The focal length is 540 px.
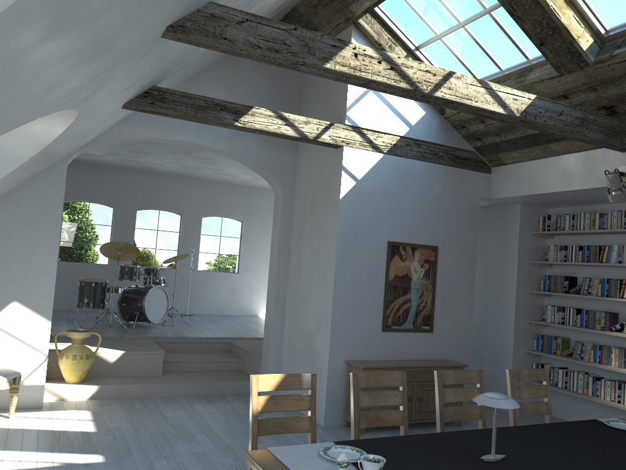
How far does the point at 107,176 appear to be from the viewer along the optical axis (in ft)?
36.1

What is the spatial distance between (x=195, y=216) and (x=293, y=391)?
20.0 ft

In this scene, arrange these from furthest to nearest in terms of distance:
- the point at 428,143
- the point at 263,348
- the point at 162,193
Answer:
the point at 162,193, the point at 263,348, the point at 428,143

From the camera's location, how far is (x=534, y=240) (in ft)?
24.1

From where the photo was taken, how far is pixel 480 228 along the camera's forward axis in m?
7.89

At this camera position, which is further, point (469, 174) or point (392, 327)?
point (469, 174)

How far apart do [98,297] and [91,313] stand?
6.56ft

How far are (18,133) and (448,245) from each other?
4763mm

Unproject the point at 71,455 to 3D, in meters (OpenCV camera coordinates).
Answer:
(-2.02, 1.84, 4.55)

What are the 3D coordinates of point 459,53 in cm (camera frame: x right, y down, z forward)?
(164, -202, 605)

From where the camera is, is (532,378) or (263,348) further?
(263,348)

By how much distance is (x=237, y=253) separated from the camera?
12312 mm

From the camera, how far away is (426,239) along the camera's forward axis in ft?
21.5

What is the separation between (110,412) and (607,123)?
580cm

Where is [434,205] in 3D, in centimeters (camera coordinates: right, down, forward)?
(148, -36, 661)

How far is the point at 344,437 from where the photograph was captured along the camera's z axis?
558cm

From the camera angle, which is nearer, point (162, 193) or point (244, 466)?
point (244, 466)

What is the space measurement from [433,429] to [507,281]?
2374 millimetres

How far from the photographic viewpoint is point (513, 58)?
5679mm

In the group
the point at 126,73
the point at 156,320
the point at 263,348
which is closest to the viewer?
the point at 126,73

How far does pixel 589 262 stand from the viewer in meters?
6.66

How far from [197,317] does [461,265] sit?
20.1 feet

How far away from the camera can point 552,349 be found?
7.02 meters
